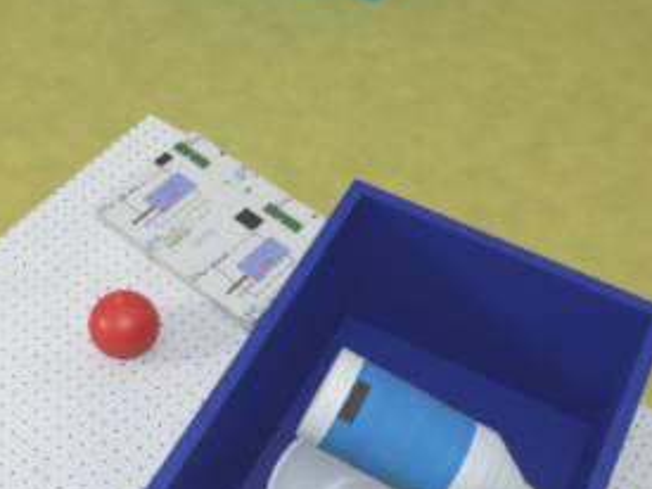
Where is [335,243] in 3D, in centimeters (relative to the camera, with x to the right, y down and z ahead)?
(0.7, -0.1, 77.1)

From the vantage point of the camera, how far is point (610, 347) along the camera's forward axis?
0.775m

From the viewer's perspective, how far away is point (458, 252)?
0.781 m

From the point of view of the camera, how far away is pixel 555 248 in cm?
202.4

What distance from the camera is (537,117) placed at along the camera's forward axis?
225.4 centimetres

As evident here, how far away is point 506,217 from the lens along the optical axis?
6.783 feet

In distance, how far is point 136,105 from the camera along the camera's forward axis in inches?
86.95

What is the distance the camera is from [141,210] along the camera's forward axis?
0.963 meters

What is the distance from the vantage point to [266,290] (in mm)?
912

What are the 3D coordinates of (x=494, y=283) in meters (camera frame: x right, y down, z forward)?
(0.132, 0.031, 0.787)

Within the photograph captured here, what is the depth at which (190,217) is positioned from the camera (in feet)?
3.153

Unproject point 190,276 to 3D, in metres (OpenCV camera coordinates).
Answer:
(-0.123, 0.030, 0.918)
